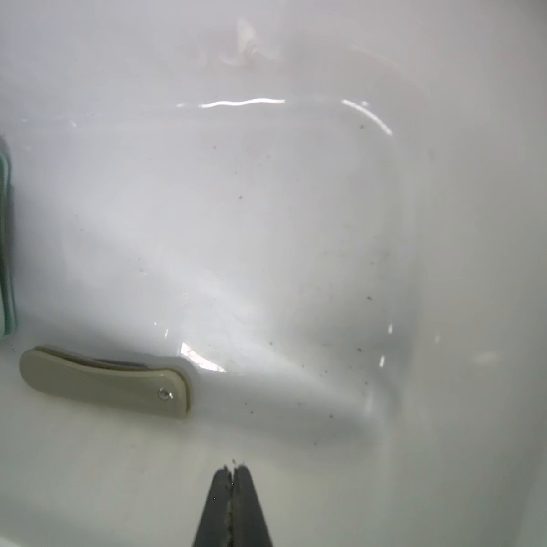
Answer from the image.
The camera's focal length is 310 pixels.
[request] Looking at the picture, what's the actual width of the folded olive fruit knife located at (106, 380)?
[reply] Around 2.4cm, I'd say.
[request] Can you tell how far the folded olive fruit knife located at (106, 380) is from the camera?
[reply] 15.2cm or so.
